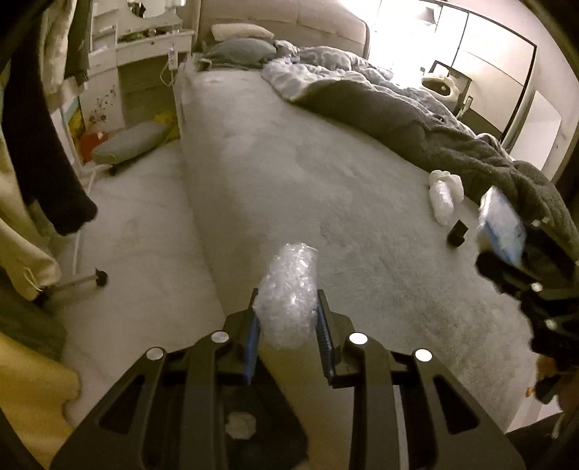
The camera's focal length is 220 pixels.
How far would I have to move to get from the bed at pixel (289, 173) to point (298, 376) in a straight line?
Answer: 22.8 centimetres
How far would I have to move to get from point (411, 242) to the dark blanket at pixel (415, 122) in a straight line?
Answer: 28.1 centimetres
How far would I have to move to get from the plastic roll at pixel (443, 195) to point (209, 127) in a straight line?
Answer: 45.0 centimetres
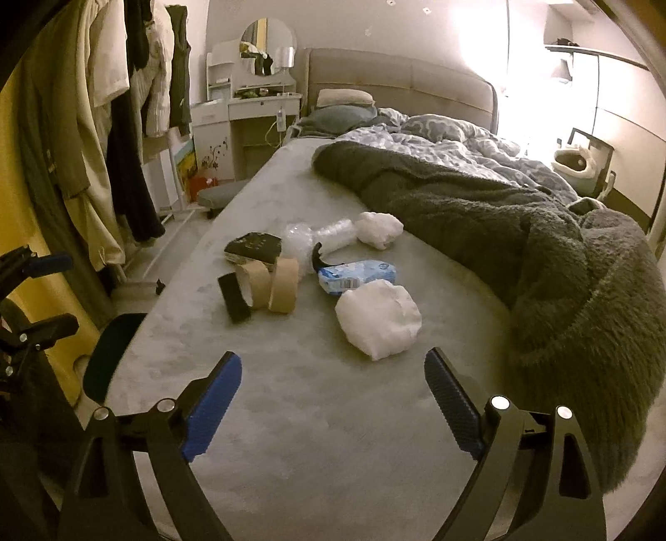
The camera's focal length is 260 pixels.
How far would I have to move to get from the white dressing table at pixel (246, 117) to point (231, 244) in a straight line?
Answer: 153.4 centimetres
How far would I have to move to get from the small white wad at pixel (380, 229) to the dark packet at pixel (253, 248) in a straight line?
Answer: 16.1 centimetres
How far would I have to move to get from the dark fuzzy blanket at pixel (541, 250) to the large white wad at pixel (378, 318) in a straight line?
Answer: 17.0 centimetres
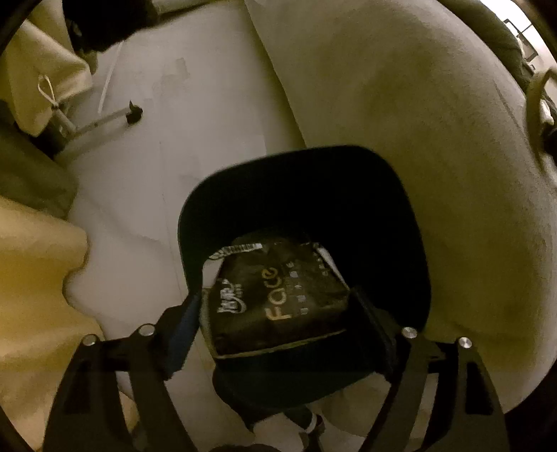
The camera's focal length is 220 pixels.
How far would I have to move to get from the pale floor at pixel (172, 136) to point (108, 294) in a straight line?
Answer: 39.8 centimetres
How far would I have to move to get from point (206, 64) to point (309, 106) in a straight line?
Answer: 41.8 centimetres
How far would I have to move to get from point (175, 101) to point (193, 235) in a straight line?
Answer: 49.5 centimetres
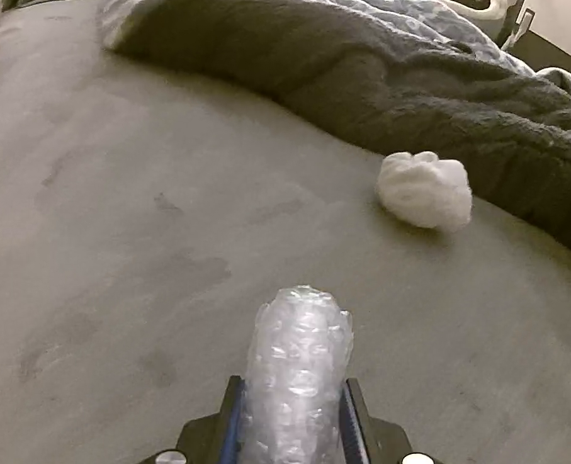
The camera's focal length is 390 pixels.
How far would I have to move to get from point (520, 21) to point (451, 97) in a straight line?
Answer: 184.9 centimetres
How far would I have to move to get from point (373, 301) to the dark fleece blanket at pixel (485, 94) in a straight line?
Answer: 31.4 centimetres
How far would I have to move to get from the bubble-wrap roll at pixel (298, 408) to point (562, 16) in a straight line?
Answer: 221.4 centimetres
